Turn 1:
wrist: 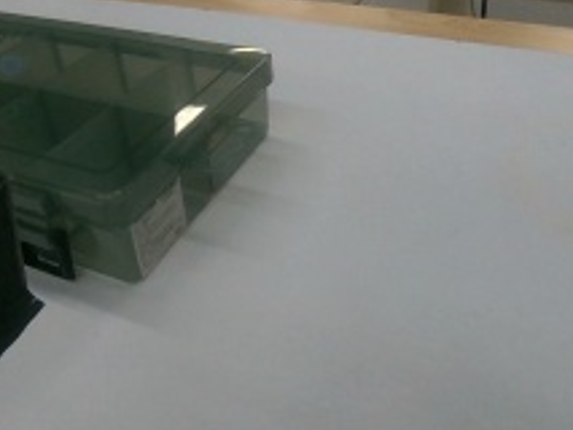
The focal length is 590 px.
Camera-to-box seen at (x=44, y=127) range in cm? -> 29.0 centimeters
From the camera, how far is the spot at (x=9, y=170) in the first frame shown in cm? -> 22.0 centimeters
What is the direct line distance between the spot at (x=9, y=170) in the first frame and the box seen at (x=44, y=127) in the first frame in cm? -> 7.7 centimeters
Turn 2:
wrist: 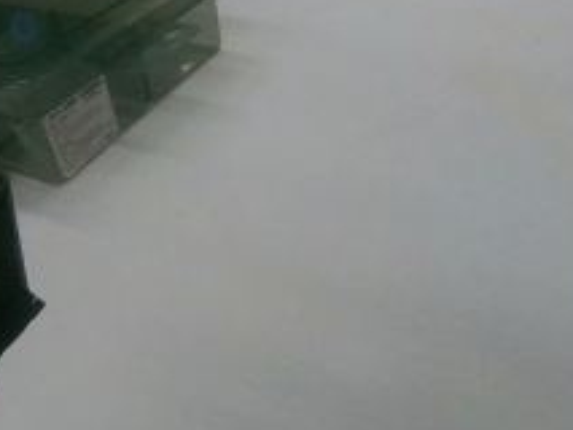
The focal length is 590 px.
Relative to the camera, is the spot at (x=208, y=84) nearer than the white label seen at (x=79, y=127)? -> No
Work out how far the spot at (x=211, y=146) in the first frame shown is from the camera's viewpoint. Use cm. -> 25.5 centimeters
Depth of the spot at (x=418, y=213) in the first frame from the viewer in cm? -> 26.4 centimeters
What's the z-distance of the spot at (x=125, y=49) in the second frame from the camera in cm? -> 23.6 centimeters
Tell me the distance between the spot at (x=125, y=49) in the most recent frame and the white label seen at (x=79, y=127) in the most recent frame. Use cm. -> 3.8 centimeters
